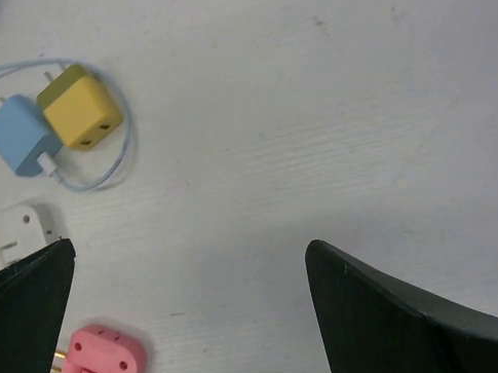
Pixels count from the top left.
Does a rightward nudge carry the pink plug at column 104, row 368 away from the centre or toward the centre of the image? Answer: Toward the centre
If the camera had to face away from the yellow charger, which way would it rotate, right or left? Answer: Right
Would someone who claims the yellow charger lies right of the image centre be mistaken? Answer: Yes
